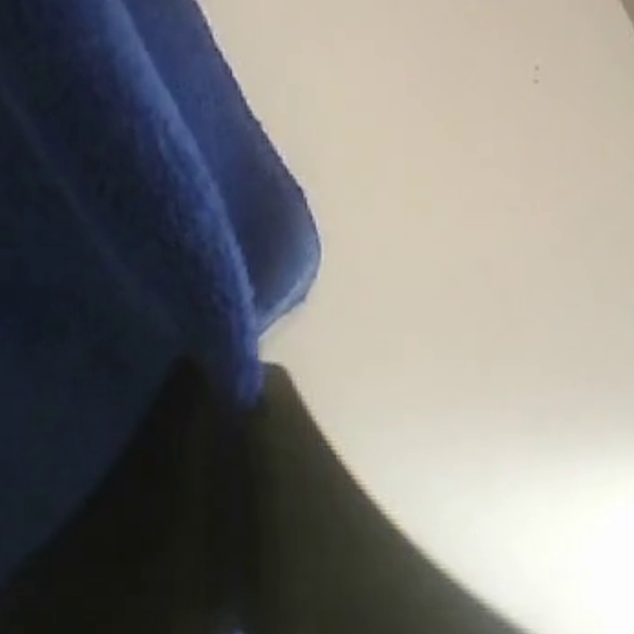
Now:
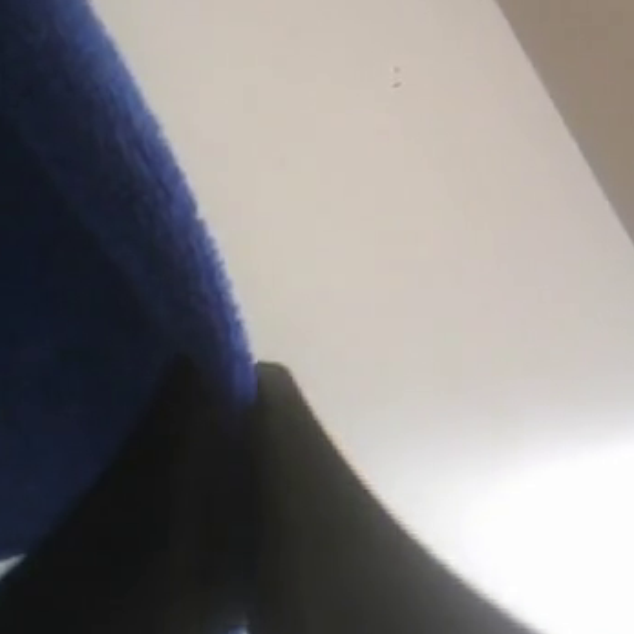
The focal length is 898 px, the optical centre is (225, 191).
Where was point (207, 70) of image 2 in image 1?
[402, 57]
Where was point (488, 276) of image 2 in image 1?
[615, 244]
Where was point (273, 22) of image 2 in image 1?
[454, 24]
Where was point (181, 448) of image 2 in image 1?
on the gripper
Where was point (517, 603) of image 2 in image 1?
[613, 496]
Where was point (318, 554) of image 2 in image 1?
on the gripper
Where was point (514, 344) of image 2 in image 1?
[632, 301]
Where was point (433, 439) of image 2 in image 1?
[555, 359]
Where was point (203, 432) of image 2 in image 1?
on the gripper
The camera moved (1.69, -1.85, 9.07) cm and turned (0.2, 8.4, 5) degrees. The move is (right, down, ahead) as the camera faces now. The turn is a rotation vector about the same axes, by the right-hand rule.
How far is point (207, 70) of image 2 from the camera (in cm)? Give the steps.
In image 1: (402, 57)
Lens distortion: small
Corrected for the turn = (402, 57) rotated by (-0.2, -8.4, -5) degrees = (256, 53)
Shift in x = 256 − 207 = 49 px
Pixels from centre = 256 − 225 = 31 px
Depth = (focal length × move right − pixels from centre × move ahead) / shift = (898 × 1.69 − 31 × 9.07) / 49 = (1517.62 − 281.17) / 49 = 1236.45 / 49 = 25.2 cm
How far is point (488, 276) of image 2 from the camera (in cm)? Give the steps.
In image 1: (615, 244)
Lens distortion: small
Corrected for the turn = (615, 244) rotated by (-0.2, -8.4, -5) degrees = (470, 217)
Shift in y = 217 − 276 = -59 px
Pixels from centre = 217 − 191 = 26 px
Depth = (focal length × move down − pixels from centre × move ahead) / shift = (898 × (-1.85) − 26 × 9.07) / (-59) = (-1661.3 − 235.82) / (-59) = -1897.12 / (-59) = 32.2 cm
